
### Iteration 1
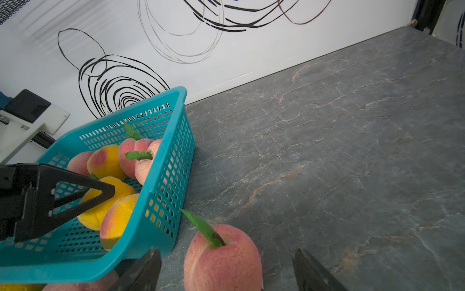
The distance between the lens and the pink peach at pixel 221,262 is 13.0 cm.
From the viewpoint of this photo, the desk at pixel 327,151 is 22.8 cm away.

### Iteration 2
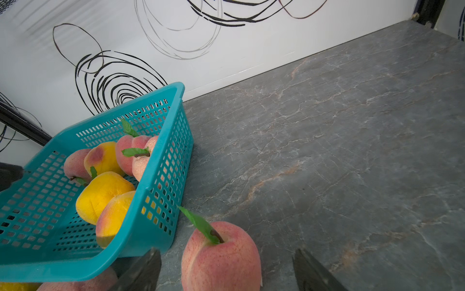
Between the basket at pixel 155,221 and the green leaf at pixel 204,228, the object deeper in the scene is the basket.
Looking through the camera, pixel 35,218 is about 30.8 cm away.

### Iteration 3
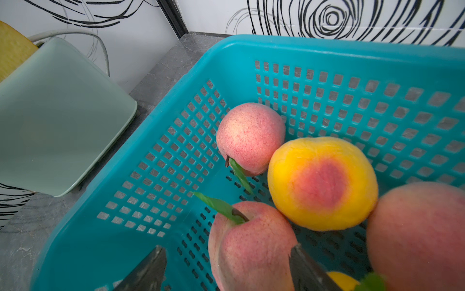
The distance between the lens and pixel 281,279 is 10.0 cm.
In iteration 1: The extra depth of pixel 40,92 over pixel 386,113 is 30.6 cm.
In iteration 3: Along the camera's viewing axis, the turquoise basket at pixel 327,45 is 11.9 cm out.
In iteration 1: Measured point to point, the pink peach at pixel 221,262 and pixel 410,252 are 16.6 cm apart.
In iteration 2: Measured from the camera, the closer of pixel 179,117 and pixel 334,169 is pixel 334,169.
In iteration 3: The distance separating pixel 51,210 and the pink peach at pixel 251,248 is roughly 43.5 cm.
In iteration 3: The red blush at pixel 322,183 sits 10.9 cm from the camera.
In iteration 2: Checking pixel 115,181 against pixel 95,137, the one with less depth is pixel 115,181.
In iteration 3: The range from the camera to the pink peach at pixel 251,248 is 10.7 cm.
